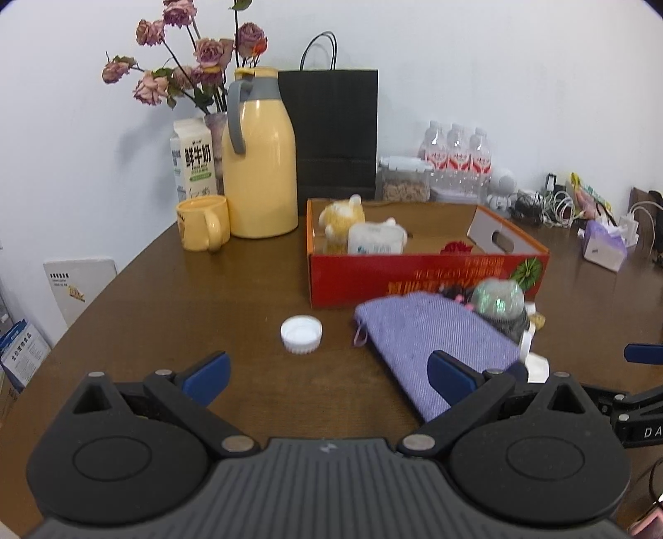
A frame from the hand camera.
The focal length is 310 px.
Q1. Do you know how wide the white cap near column 300, row 332 is?
A1. 1.6 inches.

Q2. Looking at this photo, is the white cap near column 300, row 332 or the milk carton near column 192, row 137 farther from where the picture was taken?
A2. The milk carton.

Q3. How far does the camera sit from the yellow jug near column 259, row 163?
A3. 19.5 inches.

